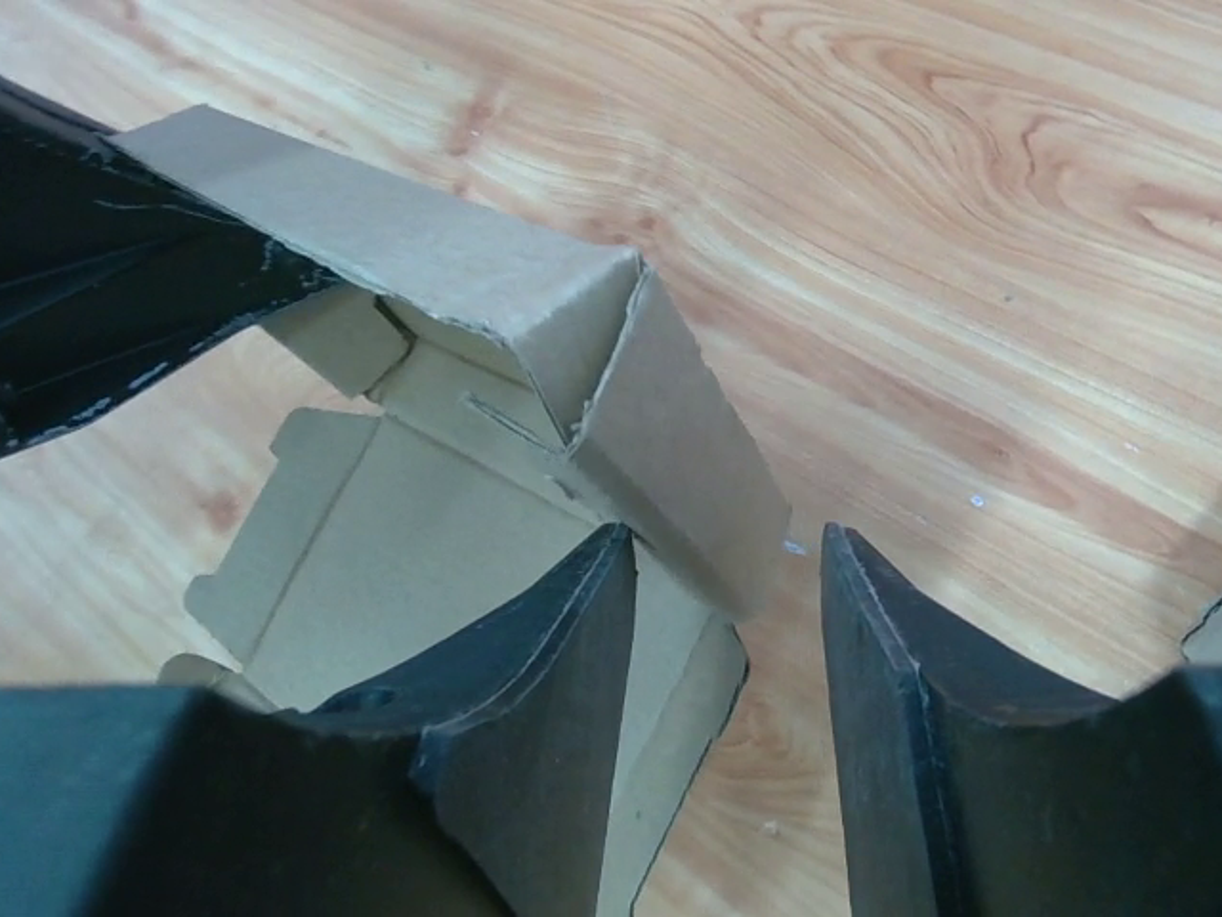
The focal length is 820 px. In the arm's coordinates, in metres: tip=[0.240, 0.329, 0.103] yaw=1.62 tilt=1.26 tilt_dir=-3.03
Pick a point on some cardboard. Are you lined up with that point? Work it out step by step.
Cardboard: at (327, 574)
Going straight down, the gripper lands at: (694, 552)
Offset right in the image ≈ -0.115 m
Offset up in the image ≈ 0.013 m (measured in the arm's xy plane; from this camera angle, the point appears below the landing spot)
Image right, in the arm's axes = (cos(yaw), sin(yaw)) = (cos(1.62), sin(1.62)) = (-0.049, 0.999)
Image up, in the arm's axes = (-sin(yaw), cos(yaw)) = (-0.999, -0.049)
Move = offset right · image right + offset up · image up = -0.115 · (-0.049, 0.999) + 0.013 · (-0.999, -0.049) = (-0.007, -0.116) m
Goal = tip + move = (0.240, 0.329) + (-0.007, -0.116) = (0.233, 0.213) m
Distance to move = √((-0.007)² + (-0.116)²) = 0.116 m
Lined up (within 0.02 m)? 0.116 ≥ 0.02, so no
